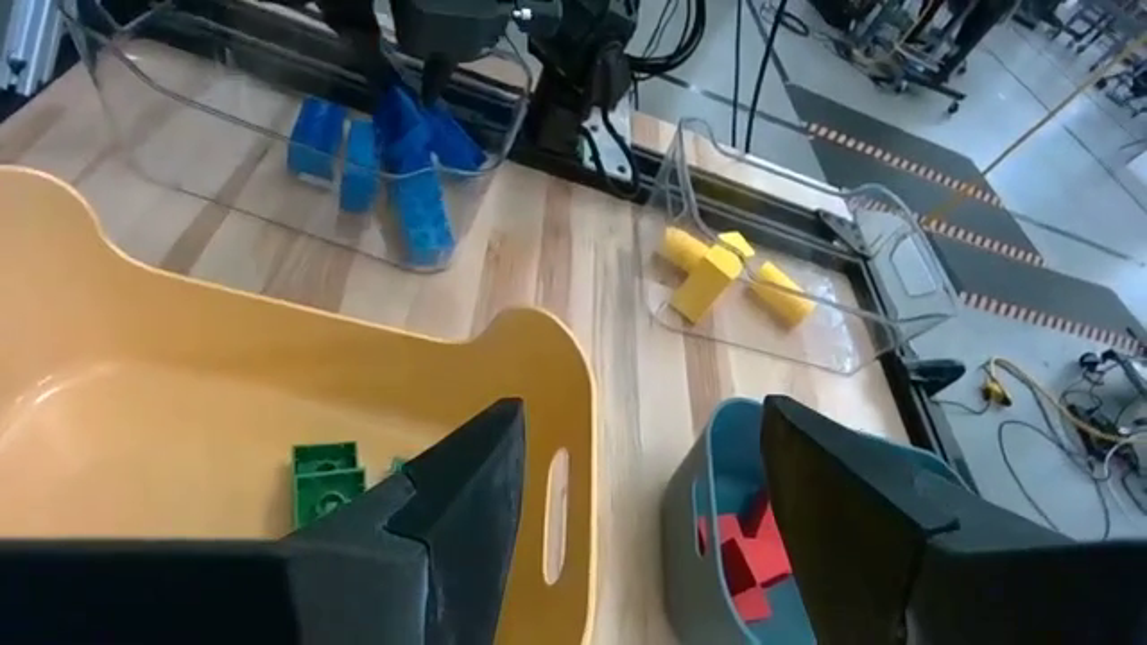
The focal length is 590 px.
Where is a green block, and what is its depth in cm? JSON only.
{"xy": [319, 457], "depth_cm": 31.4}
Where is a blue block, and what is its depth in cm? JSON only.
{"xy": [316, 133], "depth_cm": 44.8}
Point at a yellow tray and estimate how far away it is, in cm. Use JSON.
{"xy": [172, 375], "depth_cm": 31.2}
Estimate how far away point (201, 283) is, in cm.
28.0
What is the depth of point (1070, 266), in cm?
325.8
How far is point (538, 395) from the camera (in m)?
0.30
